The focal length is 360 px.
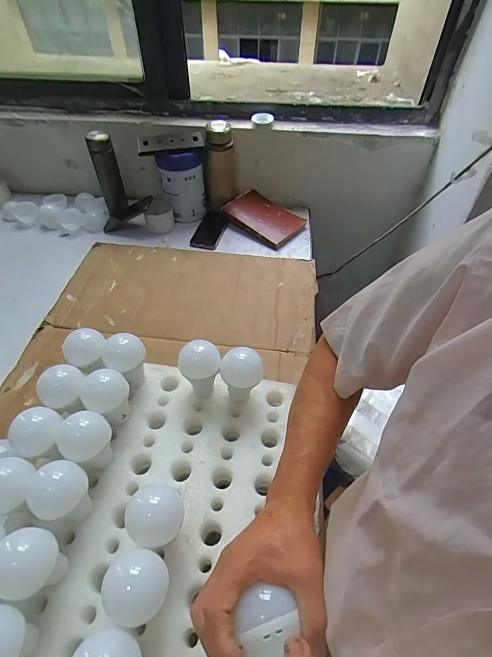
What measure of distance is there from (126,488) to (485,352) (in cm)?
47.5

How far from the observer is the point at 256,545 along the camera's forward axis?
29.6 centimetres

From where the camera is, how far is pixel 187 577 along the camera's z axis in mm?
436

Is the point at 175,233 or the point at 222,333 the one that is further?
the point at 175,233

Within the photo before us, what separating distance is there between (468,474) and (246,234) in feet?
2.841

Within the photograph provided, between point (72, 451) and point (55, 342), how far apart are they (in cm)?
38.2

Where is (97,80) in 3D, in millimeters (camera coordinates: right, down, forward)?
(-404, -673, 970)

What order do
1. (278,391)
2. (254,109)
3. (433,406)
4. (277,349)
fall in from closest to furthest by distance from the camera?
(433,406) → (278,391) → (277,349) → (254,109)

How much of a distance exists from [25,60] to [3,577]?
6.110ft

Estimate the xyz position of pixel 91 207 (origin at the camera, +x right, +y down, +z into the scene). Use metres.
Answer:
(-0.461, -0.360, 1.065)

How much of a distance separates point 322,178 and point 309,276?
0.333 m

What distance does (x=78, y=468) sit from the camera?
45.8 cm

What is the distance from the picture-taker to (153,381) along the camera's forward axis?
0.618 metres

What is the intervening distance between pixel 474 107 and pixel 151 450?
1.184 meters

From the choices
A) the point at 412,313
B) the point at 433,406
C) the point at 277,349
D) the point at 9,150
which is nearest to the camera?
the point at 433,406

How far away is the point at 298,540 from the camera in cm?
30.2

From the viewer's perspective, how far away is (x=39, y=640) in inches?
15.90

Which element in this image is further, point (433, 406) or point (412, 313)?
point (412, 313)

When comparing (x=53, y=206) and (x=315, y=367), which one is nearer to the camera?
(x=315, y=367)

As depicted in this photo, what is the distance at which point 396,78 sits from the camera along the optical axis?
1.230m

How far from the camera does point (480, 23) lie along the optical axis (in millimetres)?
793

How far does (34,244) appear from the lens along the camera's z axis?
1.002 m

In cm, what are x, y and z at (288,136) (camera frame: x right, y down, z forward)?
(11.3, -51.6, 96.2)
